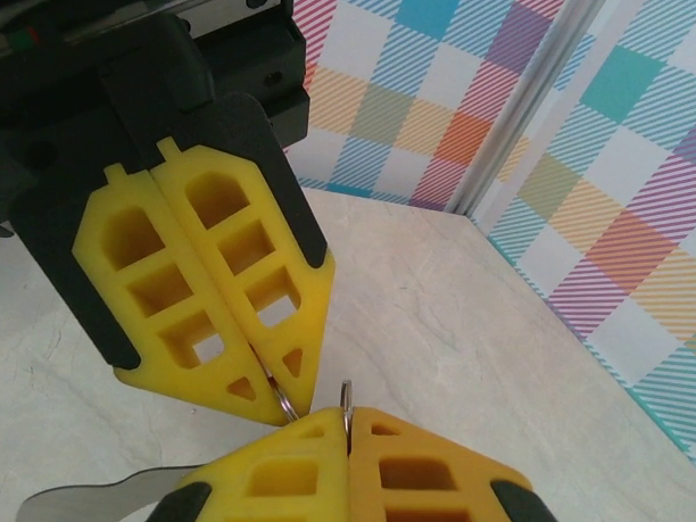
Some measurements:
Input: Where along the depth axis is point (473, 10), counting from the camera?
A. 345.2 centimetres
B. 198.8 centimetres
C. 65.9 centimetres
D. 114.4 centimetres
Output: C.
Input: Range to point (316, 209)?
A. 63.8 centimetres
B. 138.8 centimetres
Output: A.
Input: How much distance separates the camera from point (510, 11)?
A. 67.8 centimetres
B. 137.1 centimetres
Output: A.
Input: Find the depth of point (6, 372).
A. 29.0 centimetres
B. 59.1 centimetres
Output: A.
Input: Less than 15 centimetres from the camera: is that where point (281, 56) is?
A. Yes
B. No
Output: A.
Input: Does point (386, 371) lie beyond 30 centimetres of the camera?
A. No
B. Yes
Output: B.
